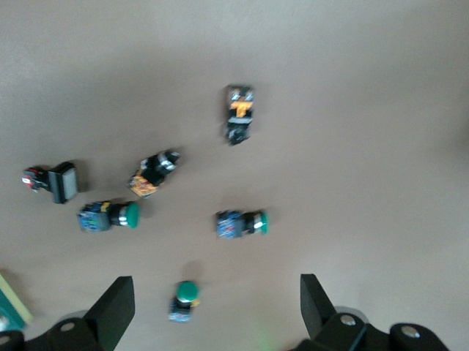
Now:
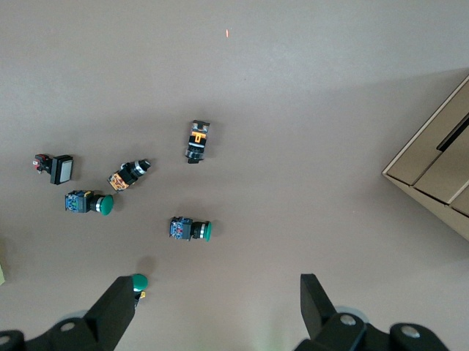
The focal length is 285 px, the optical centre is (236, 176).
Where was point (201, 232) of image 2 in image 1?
[256, 226]
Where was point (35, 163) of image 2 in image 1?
[27, 181]
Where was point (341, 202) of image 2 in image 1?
[421, 158]
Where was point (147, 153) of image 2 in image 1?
[172, 140]
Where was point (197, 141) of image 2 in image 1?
[239, 115]
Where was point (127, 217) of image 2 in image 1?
[160, 223]
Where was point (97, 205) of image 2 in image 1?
[121, 218]
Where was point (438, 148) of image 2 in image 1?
out of view
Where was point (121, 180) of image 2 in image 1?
[145, 184]
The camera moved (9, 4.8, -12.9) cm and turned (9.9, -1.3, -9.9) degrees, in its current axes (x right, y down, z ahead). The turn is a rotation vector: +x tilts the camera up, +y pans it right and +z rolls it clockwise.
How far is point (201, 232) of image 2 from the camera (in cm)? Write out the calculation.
Match in image 1: (256, 226)
Lens distortion: small
With the camera's turn undone = (256, 226) rotated by (-9.9, 1.3, 9.9) degrees = (250, 282)
Parallax in y = 282 - 232 = 50 px
Pixels from centre = 282 - 176 = 106 px
Depth = (focal length · move down - pixels from centre · move ahead) / parallax = (285 · 4.8 - 106 · (-12.9)) / 50 = (1368 - (-1367.4)) / 50 = 2735.4 / 50 = 54.7 cm
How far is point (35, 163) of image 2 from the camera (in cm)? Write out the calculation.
Match in image 1: (27, 181)
Lens distortion: small
With the camera's turn undone = (27, 181) rotated by (-9.9, 1.3, 9.9) degrees = (33, 195)
Parallax in y = 195 - 163 = 32 px
Pixels from centre = 195 - 176 = 19 px
Depth = (focal length · move down - pixels from centre · move ahead) / parallax = (285 · 4.8 - 19 · (-12.9)) / 32 = (1368 - (-245.1)) / 32 = 1613.1 / 32 = 50.4 cm
